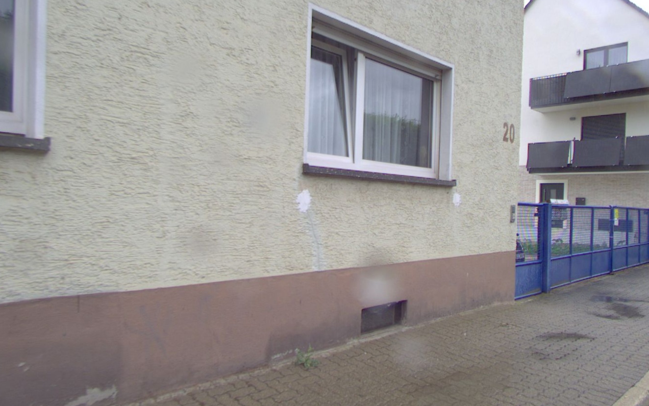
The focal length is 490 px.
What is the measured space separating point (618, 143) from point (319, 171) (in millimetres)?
19456

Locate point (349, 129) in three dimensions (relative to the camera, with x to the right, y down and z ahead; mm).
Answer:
(256, -737, 5082)

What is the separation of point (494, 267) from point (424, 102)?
2.44m

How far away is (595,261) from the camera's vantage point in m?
10.3

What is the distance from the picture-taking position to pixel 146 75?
10.7 feet

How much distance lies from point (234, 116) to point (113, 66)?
95cm

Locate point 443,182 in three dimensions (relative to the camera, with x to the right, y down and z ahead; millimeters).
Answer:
(1430, -236, 5843)

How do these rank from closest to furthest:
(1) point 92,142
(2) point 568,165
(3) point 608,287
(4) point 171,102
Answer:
(1) point 92,142, (4) point 171,102, (3) point 608,287, (2) point 568,165

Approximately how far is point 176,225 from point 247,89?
1.19 m

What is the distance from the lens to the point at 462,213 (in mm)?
6233

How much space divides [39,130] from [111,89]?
0.49 m

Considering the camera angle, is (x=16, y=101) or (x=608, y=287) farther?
(x=608, y=287)

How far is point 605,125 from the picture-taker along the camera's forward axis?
70.5 ft

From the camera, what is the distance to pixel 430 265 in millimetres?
5721

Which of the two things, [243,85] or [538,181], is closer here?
[243,85]

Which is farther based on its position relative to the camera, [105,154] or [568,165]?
[568,165]

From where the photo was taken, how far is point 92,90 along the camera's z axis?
3.05 metres

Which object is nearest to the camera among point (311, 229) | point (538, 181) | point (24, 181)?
point (24, 181)

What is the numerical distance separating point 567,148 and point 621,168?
7.16 ft

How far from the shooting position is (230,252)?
3.76 metres

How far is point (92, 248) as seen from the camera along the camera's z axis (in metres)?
3.03

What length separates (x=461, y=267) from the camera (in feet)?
20.5

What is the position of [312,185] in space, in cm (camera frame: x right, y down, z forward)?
(-11, -15, 437)
